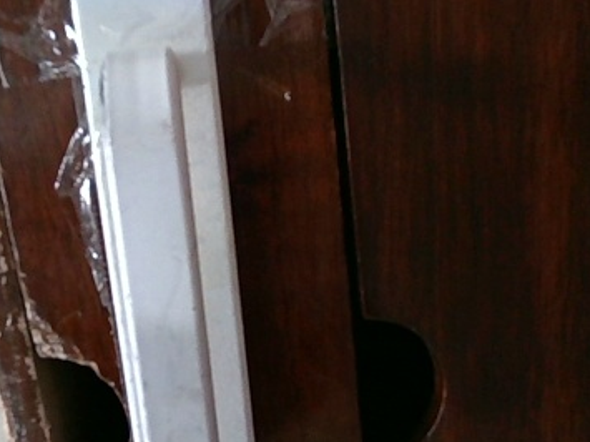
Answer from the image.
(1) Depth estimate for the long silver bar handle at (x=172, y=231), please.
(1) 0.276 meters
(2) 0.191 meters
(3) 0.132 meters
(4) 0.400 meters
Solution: (3) 0.132 meters
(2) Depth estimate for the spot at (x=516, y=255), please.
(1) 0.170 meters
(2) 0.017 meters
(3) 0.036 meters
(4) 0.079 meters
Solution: (1) 0.170 meters
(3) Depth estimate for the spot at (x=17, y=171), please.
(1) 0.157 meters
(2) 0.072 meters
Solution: (1) 0.157 meters
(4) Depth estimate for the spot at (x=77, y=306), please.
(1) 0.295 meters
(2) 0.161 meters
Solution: (2) 0.161 meters
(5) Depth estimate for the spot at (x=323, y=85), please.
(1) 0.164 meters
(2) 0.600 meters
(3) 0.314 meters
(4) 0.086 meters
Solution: (1) 0.164 meters
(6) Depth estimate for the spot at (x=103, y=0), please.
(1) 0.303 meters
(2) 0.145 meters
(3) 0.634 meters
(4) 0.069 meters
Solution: (2) 0.145 meters
